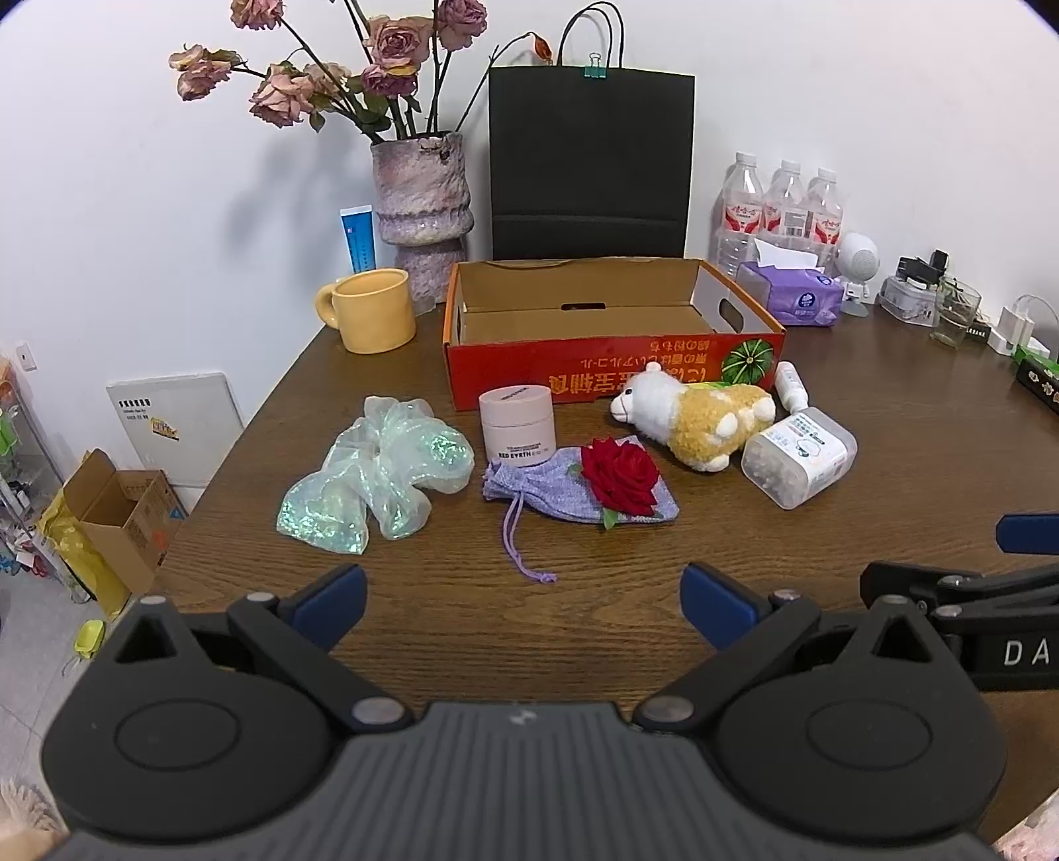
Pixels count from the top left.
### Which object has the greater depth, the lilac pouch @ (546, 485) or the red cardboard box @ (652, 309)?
the red cardboard box

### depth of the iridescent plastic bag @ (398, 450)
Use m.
0.342 meters

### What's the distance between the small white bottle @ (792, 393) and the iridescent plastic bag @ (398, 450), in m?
0.370 meters

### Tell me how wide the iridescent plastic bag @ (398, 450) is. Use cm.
12.5 centimeters

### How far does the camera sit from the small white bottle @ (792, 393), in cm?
43.6 centimeters

